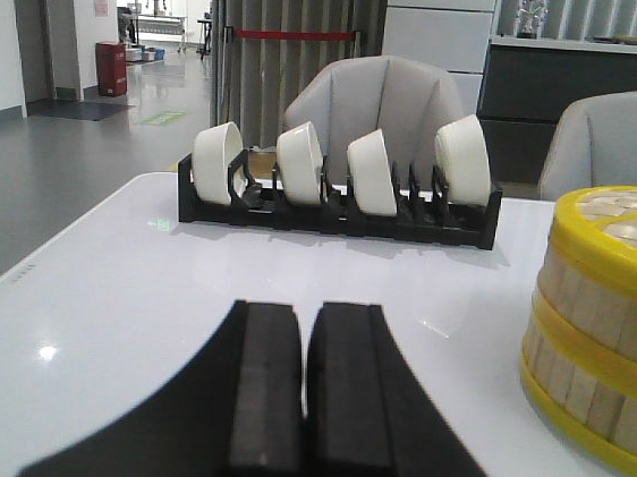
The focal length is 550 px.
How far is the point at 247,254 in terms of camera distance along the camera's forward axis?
644mm

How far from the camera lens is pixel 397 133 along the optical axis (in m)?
1.52

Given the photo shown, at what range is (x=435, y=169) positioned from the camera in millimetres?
750

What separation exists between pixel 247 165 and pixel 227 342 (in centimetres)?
71.0

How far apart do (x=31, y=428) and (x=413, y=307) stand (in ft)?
1.12

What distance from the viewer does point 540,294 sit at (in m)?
0.43

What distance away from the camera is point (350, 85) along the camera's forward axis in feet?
5.03

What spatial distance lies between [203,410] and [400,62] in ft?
5.10

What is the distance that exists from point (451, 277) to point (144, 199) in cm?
44.3

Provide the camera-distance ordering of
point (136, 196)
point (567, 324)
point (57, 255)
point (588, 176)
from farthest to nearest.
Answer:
point (588, 176), point (136, 196), point (57, 255), point (567, 324)

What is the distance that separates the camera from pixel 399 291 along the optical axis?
0.58 m

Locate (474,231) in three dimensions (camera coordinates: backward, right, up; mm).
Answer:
(-701, 195, 9)

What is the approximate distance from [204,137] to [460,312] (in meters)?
0.38

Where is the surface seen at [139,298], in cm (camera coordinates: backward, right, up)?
(-52.9, -17.0, -5.7)

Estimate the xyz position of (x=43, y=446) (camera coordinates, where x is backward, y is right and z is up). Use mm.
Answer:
(-350, -171, -130)

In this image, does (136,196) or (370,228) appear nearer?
(370,228)

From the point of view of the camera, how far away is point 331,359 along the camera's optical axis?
0.10 meters

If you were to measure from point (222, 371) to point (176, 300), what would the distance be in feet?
1.49

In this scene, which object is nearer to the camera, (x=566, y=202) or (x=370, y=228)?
(x=566, y=202)

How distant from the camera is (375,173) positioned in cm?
68.0

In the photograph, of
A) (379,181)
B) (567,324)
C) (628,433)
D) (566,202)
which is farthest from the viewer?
(379,181)

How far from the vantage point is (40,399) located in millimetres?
390

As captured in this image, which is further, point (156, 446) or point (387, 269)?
point (387, 269)
